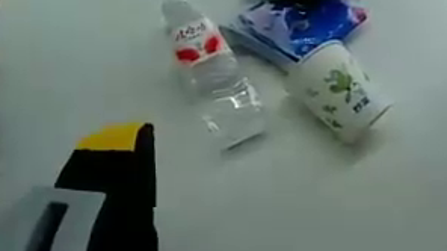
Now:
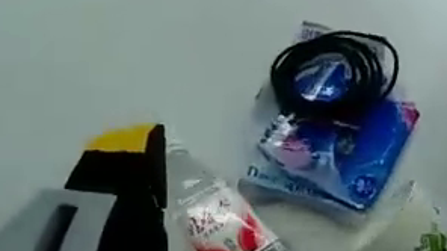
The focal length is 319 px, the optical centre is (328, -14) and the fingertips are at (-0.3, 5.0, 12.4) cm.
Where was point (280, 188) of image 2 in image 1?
[246, 35]
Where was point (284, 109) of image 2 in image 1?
out of view
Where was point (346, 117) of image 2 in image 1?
[305, 2]
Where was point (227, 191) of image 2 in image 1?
[208, 21]
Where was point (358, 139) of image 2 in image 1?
[312, 21]
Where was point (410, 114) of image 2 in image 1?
[358, 15]
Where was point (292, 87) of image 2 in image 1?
out of view
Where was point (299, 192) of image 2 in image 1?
[260, 43]
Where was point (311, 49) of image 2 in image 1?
out of view
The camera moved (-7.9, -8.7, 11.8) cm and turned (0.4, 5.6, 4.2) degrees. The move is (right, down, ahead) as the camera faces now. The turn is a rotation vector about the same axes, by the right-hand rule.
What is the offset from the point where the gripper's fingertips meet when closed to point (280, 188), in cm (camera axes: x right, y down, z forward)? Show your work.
Match in image 1: (246, 35)
Lens distortion: too large to triangulate
Depth ~ 20.2 cm
Right of the camera ~ -3.7 cm
Down from the camera ~ 15.1 cm
From the fingertips = (right, down, depth) - fingertips = (-3.7, 15.1, 20.2) - (-0.3, 5.0, 12.4) = (-3.4, 10.1, 7.8) cm
Would closing now pinch that exact spot? no
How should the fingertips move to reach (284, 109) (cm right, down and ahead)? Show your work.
Match in image 1: out of view, so can't triangulate
Depth ~ 27.0 cm
Right of the camera ~ -4.0 cm
Down from the camera ~ 11.1 cm
From the fingertips = (right, down, depth) - fingertips = (-4.0, 11.1, 27.0) - (-0.3, 5.0, 12.4) = (-3.7, 6.1, 14.6) cm
Would closing now pinch that exact spot? no
